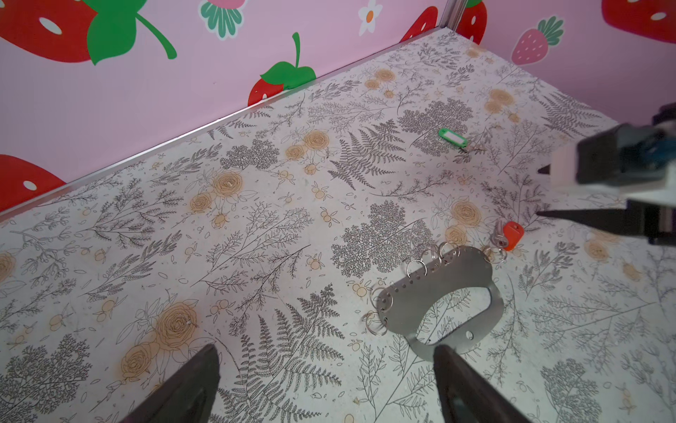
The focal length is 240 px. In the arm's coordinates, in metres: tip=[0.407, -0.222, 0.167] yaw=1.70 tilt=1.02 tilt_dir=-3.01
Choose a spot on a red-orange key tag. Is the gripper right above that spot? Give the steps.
Red-orange key tag: pixel (512, 230)
Going straight down, the gripper lands at: (325, 370)
Error right in the image: about 0.243 m
Error up in the image: about 0.144 m
Image right, in the arm's axes = (cos(yaw), sin(yaw)) = (cos(1.70), sin(1.70)) = (-0.129, 0.992)
Image up, in the arm's axes = (-sin(yaw), cos(yaw)) = (-0.992, -0.129)
Move = error right * image right + error up * image up = 0.243 * (-0.129, 0.992) + 0.144 * (-0.992, -0.129) = (-0.174, 0.222) m
Goal = tip + move = (0.407, -0.222) + (-0.174, 0.222) = (0.233, 0.000) m
Length of the move = sqrt((-0.174)^2 + 0.222^2) = 0.282 m
Lined up (within 0.02 m)? 0.282 >= 0.02, so no
